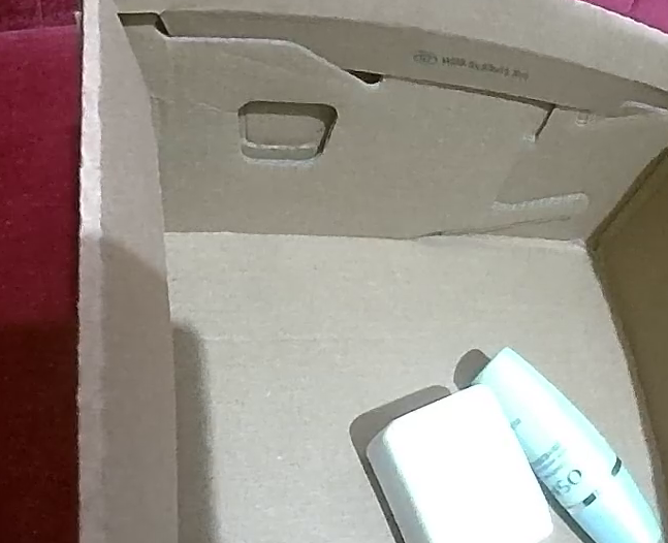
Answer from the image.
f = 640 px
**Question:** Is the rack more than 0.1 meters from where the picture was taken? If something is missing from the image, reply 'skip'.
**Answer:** skip

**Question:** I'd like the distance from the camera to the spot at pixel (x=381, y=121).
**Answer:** about 0.204 meters

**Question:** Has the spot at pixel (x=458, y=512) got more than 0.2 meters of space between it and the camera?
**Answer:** nope

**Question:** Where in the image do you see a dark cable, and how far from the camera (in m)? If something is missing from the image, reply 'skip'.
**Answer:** skip

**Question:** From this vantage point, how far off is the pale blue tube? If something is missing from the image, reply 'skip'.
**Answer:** about 0.195 meters

